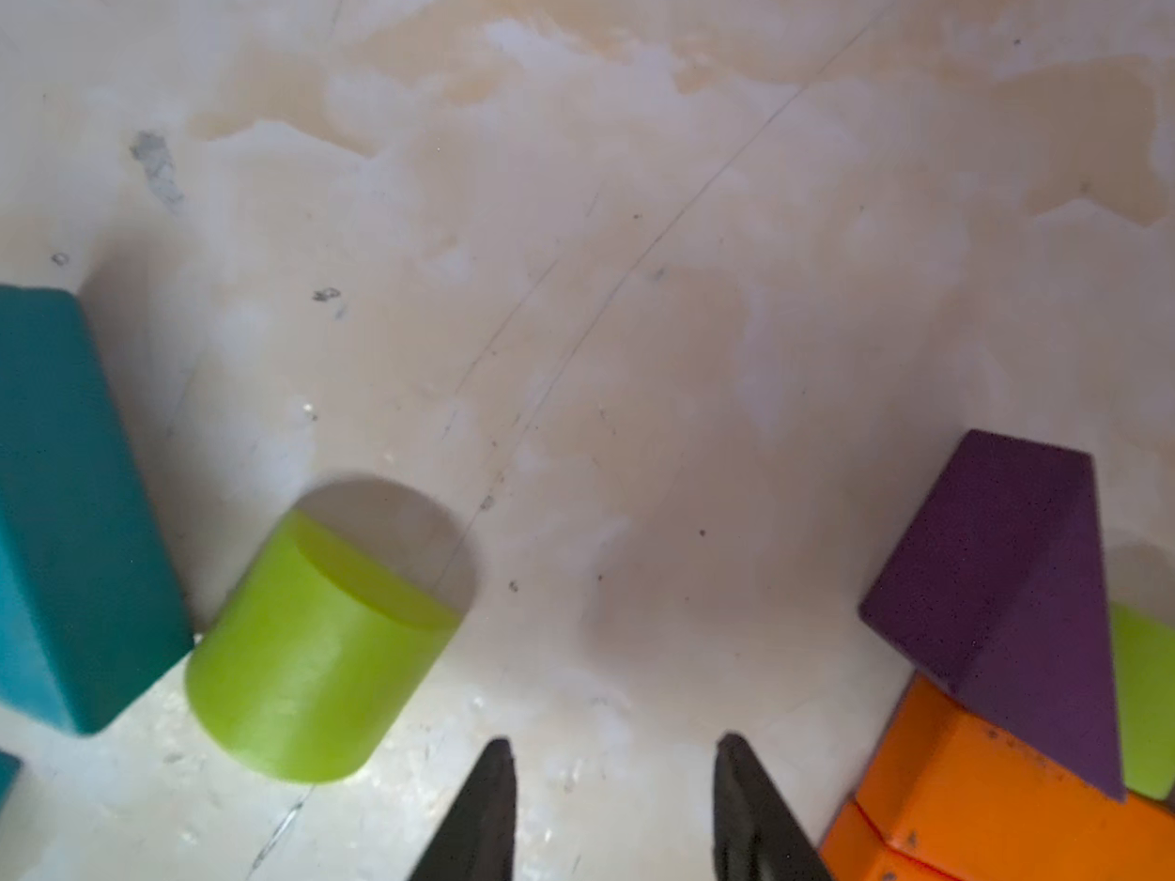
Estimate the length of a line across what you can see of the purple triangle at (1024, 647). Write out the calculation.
Real span ≈ 3.5 cm
Edge pixels: (981, 718), (1099, 526)
Apparent span = √((1099 - 981)² + (718 - 526)²) = 225 px
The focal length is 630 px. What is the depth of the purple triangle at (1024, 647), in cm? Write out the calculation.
Depth = focal length × real span / apparent span = 630 × 3.5 / 225 = 9.8 cm
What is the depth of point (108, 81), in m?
0.10
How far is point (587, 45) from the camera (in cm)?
11.0
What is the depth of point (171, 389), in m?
0.11
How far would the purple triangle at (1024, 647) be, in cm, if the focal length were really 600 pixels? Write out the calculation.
Depth = focal length × real span / apparent span = 600 × 3.5 / 225 = 9.3 cm
